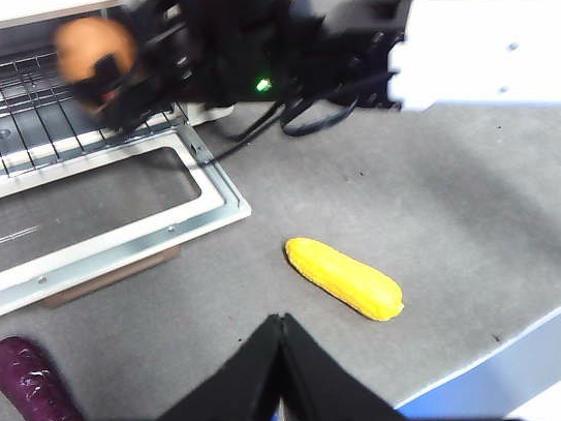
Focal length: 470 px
Prompt: What's the left/right, up/down, in/out move that gets the jaws onto the purple vegetable? Roughly is fine.
Response: 8 inches to the left, then 6 inches down, then 8 inches forward

